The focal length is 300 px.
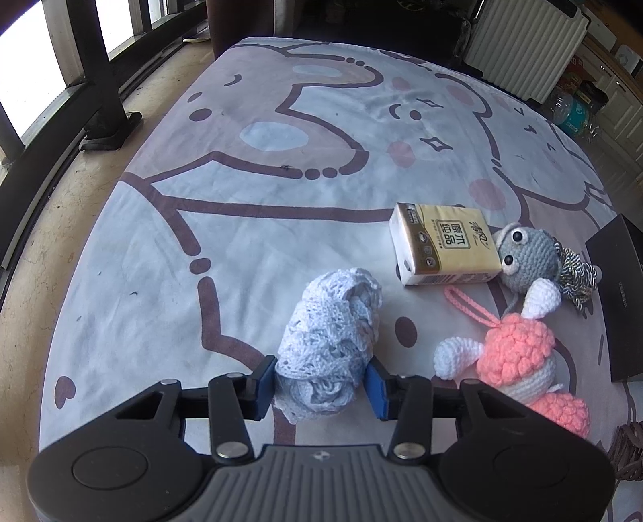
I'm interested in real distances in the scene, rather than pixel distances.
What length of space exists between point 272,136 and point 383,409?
0.801ft

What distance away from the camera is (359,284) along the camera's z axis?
154 mm

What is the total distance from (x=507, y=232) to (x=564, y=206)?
0.206m

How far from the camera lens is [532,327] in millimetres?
146

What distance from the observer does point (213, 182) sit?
0.721 ft

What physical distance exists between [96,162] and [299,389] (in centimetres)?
39.2

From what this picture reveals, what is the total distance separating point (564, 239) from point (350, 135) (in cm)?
26.0

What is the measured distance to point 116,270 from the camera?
0.183 metres

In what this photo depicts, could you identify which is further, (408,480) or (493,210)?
(493,210)

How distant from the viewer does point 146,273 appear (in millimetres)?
185

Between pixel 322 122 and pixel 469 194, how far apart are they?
15.8 centimetres

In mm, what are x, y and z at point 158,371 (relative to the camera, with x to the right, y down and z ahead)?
(-99, 47, 160)

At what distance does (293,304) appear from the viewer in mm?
185

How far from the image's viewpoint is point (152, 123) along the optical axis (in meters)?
0.328

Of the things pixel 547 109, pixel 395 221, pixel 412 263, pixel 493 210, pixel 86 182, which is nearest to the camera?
pixel 412 263

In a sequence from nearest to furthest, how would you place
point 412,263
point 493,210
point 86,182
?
1. point 412,263
2. point 493,210
3. point 86,182

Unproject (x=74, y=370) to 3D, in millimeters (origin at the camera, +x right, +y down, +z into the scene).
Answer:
(-171, 53, 151)

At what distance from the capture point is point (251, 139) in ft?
0.796

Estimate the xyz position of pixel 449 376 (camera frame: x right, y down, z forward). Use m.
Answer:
(0.079, 0.051, 0.169)

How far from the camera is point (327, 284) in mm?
156

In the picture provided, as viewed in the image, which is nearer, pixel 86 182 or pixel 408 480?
pixel 408 480

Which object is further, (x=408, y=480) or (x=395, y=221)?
(x=395, y=221)

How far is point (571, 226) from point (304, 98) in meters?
0.349
